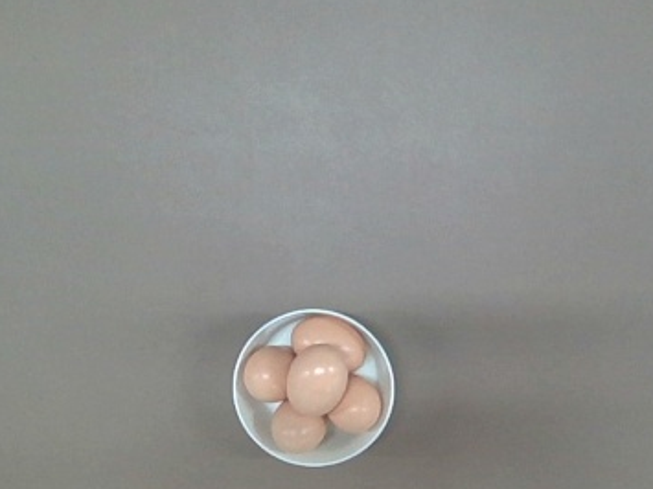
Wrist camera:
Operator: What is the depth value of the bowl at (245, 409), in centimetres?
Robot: 53.5 centimetres
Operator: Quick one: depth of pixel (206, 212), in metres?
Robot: 0.564 metres
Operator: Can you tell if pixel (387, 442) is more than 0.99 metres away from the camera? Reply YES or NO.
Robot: NO
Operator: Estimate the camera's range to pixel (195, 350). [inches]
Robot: 22.5 inches
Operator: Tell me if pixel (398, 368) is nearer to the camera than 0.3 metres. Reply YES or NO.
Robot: NO
